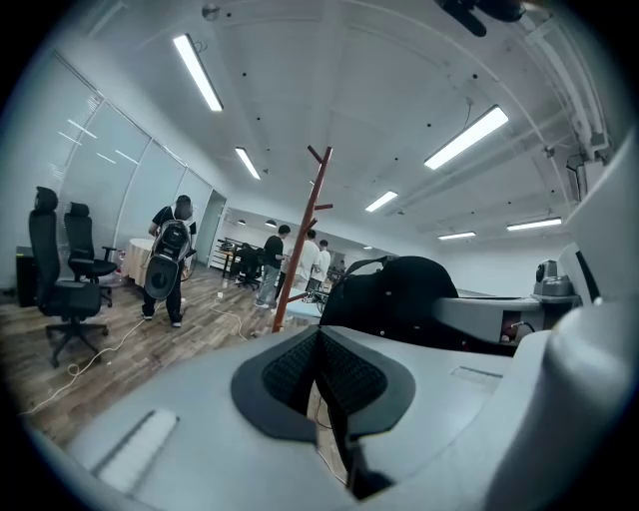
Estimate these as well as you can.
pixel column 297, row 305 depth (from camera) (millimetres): 1359
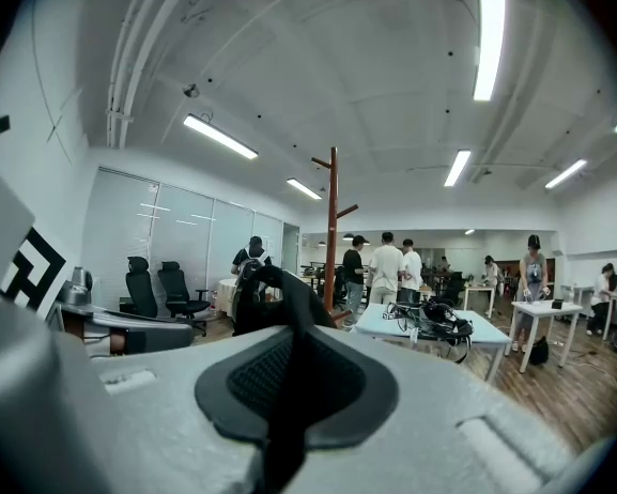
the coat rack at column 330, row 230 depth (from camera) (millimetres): 579
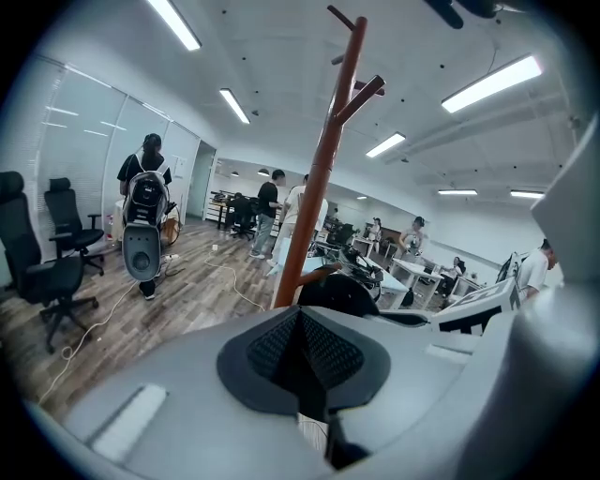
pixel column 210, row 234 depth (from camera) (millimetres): 3193
